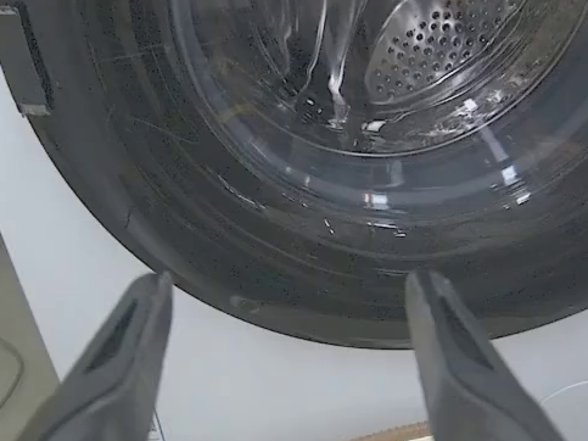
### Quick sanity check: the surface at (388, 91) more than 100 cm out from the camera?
no

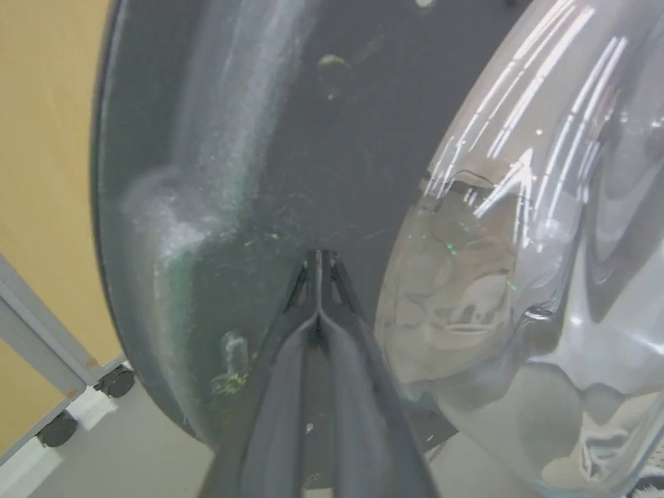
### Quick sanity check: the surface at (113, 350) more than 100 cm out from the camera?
no

